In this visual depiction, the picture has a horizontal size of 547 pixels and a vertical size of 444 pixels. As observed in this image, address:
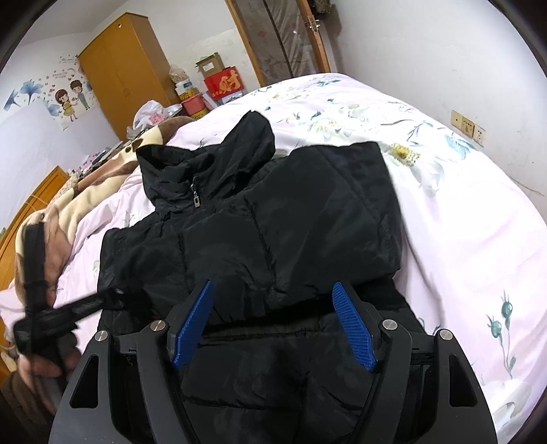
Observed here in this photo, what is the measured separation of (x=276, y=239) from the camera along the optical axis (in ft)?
0.63

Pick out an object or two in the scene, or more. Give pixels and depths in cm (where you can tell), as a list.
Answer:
- cardboard carton (209, 66): 177.3 cm
- red box (224, 82): 193.0 cm
- bed (461, 218)
- cartoon wall sticker (69, 97)

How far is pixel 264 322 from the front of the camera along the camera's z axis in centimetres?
18.9

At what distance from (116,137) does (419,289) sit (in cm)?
280.5

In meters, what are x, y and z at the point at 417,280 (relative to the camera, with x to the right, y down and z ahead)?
(0.147, 0.052, 0.171)

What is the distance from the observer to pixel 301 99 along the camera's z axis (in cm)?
60.4

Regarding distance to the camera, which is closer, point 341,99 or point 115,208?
point 341,99

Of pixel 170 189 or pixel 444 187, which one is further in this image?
pixel 170 189

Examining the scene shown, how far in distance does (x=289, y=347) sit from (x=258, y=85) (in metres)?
2.69

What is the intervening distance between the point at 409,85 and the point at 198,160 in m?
1.46

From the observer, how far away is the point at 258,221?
0.21 meters

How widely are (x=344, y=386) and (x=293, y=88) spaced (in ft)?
3.19

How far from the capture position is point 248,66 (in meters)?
1.92

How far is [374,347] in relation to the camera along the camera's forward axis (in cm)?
6.3

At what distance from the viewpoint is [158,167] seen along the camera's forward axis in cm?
40.6

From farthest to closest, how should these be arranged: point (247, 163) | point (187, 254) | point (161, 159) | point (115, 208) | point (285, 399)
point (115, 208) > point (161, 159) > point (247, 163) > point (187, 254) > point (285, 399)

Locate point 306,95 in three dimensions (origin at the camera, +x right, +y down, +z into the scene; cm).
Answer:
(11.7, -46.1, 61.1)

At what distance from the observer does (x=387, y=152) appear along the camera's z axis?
0.875 ft
